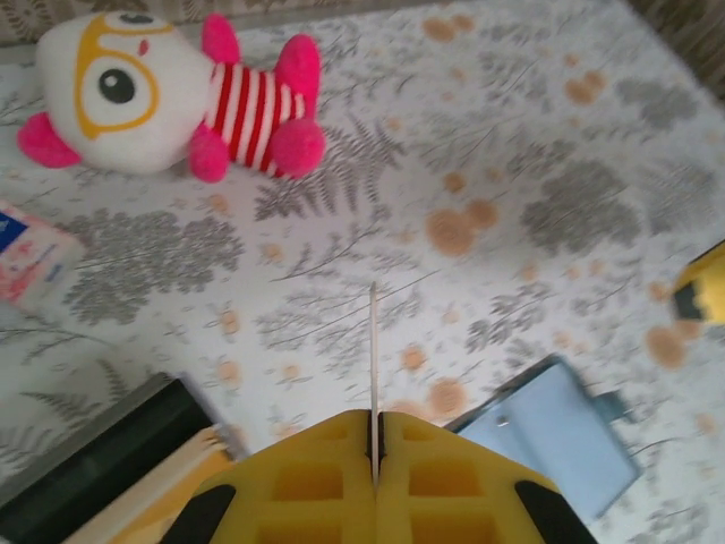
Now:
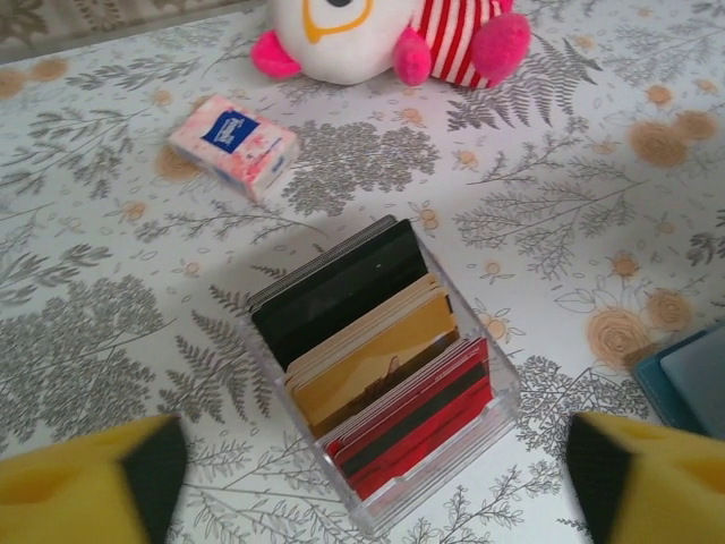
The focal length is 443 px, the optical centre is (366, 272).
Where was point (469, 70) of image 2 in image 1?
[271, 165]
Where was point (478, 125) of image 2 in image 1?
[286, 213]
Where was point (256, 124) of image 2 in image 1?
[24, 226]
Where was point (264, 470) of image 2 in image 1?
out of view
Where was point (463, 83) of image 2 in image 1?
[268, 173]
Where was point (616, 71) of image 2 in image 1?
[419, 157]
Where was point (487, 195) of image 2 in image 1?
[290, 292]
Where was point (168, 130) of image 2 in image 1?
out of view
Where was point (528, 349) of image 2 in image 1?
hidden
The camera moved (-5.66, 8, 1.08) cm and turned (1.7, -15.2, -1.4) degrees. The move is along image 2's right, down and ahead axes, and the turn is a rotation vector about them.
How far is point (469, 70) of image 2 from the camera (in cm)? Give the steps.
Same point in image 1: (271, 165)
Lens distortion: small
With the camera's turn undone = (271, 165) rotated by (-1.7, 15.2, 1.4) degrees = (393, 180)
Disparity in y = 180 - 70 = 110 px
Pixels from centre = 180 - 272 = -92 px
Depth = (focal length * move down - pixels from centre * move ahead) / disparity = (443 * 8 - (-92) * 1.08) / 110 = (3544 - (-99.36)) / 110 = 3643.36 / 110 = 33.1 cm
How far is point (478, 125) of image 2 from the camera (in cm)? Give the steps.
Same point in image 1: (286, 213)
Lens distortion: small
With the camera's turn undone = (286, 213) rotated by (-1.7, 15.2, 1.4) degrees = (406, 227)
Disparity in y = 227 - 125 = 102 px
Pixels from centre = 227 - 272 = -45 px
Depth = (focal length * move down - pixels from centre * move ahead) / disparity = (443 * 8 - (-45) * 1.08) / 102 = (3544 - (-48.6)) / 102 = 3592.6 / 102 = 35.2 cm
